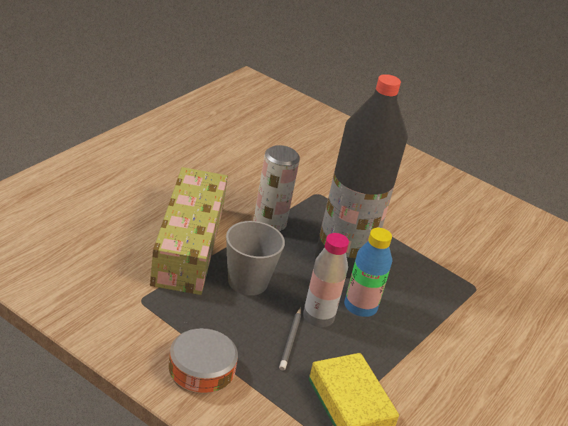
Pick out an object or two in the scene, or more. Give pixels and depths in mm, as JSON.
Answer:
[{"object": "bottle", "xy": [366, 170], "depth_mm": 1176}]

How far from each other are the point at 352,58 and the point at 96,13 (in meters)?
1.21

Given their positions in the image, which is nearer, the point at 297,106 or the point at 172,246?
the point at 172,246

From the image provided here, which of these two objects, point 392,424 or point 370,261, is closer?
point 392,424

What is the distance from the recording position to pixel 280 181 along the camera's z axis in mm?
1287

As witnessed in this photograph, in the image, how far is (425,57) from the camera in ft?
13.79

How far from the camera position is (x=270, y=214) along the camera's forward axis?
132.3 cm

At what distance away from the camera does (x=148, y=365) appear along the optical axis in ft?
3.58

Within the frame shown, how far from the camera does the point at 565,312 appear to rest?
130.9 cm

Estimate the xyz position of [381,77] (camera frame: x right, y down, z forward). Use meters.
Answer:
(0.130, -0.179, 1.144)

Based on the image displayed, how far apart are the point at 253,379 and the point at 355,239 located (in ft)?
0.88

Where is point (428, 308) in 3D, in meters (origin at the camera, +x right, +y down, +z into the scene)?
(0.212, 0.140, 1.264)

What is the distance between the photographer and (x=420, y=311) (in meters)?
1.26

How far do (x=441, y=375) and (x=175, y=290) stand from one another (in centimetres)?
38.4

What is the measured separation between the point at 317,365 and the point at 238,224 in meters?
0.24

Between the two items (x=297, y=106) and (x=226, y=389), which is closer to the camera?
(x=226, y=389)

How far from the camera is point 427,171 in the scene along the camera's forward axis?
5.157 feet

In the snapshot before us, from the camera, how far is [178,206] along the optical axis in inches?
49.33
